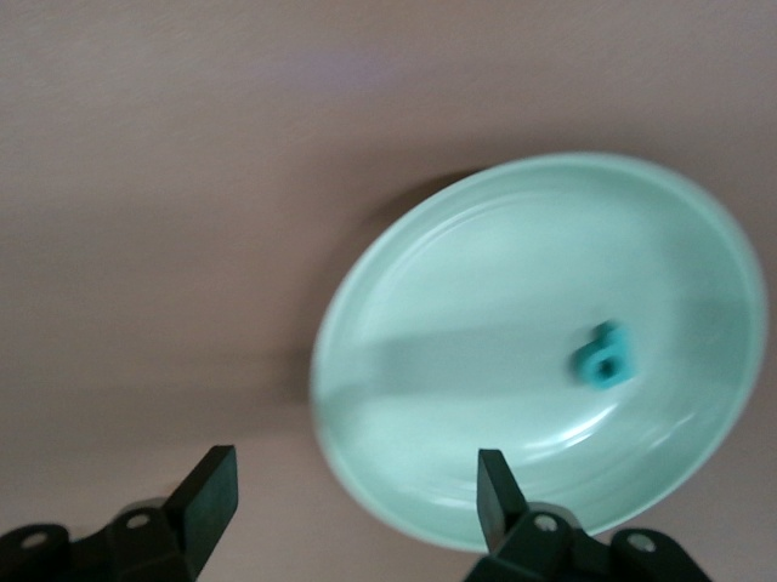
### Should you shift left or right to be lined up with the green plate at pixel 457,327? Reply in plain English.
Going by the photo, right.

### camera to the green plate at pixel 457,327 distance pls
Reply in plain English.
The green plate at pixel 457,327 sits about 216 mm away.

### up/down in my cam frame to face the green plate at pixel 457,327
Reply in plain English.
Head up to aim at the green plate at pixel 457,327.

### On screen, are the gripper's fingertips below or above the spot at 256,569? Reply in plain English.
In the photo, the gripper's fingertips are above the spot at 256,569.

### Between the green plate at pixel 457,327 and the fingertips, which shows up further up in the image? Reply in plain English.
In the image, the green plate at pixel 457,327 appears further up.

